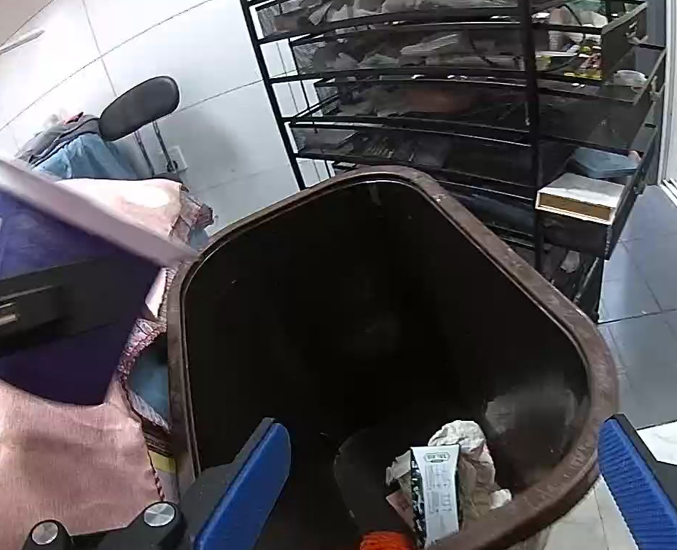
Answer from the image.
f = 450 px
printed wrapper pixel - (436, 489)
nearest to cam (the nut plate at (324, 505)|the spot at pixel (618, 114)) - not visible
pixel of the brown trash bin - (589, 345)
